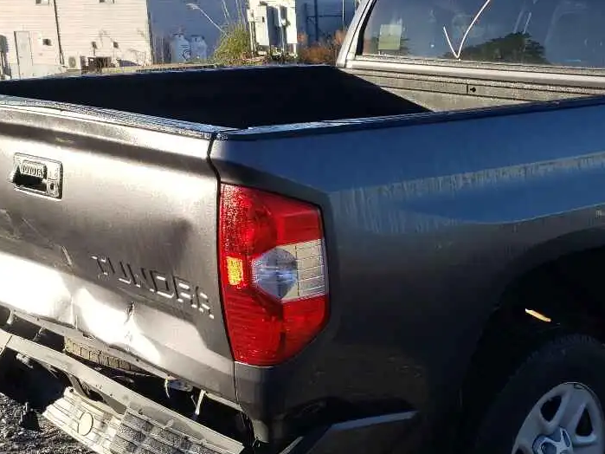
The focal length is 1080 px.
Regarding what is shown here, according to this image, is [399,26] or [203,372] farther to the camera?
[399,26]

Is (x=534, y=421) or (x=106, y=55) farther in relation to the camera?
(x=106, y=55)

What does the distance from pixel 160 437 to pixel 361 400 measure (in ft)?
1.89

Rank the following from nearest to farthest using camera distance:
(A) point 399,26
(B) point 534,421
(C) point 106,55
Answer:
(B) point 534,421
(A) point 399,26
(C) point 106,55

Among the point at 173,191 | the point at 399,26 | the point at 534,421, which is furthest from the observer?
the point at 399,26

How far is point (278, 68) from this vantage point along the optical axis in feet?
16.8

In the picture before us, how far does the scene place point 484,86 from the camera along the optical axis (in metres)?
4.74

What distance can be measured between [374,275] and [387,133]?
0.38 meters

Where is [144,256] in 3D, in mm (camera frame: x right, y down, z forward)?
(-420, 82, 2976)

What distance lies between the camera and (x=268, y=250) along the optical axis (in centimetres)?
267

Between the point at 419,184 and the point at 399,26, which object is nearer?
the point at 419,184

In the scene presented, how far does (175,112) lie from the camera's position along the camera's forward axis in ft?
15.8

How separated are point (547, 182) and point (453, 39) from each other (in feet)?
6.17

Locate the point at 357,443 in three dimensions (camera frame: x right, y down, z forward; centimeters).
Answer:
(15, 58, 288)

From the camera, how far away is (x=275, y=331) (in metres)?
2.70

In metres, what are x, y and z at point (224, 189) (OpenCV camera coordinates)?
(-0.19, -0.09, 2.68)

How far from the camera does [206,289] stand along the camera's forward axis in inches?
110

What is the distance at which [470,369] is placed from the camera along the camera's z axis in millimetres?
3270

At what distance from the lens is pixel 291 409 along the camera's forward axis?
2.76 m

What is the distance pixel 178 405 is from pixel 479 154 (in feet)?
3.66

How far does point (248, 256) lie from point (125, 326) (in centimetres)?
60

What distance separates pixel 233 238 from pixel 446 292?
683mm

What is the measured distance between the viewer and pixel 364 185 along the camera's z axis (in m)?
2.80
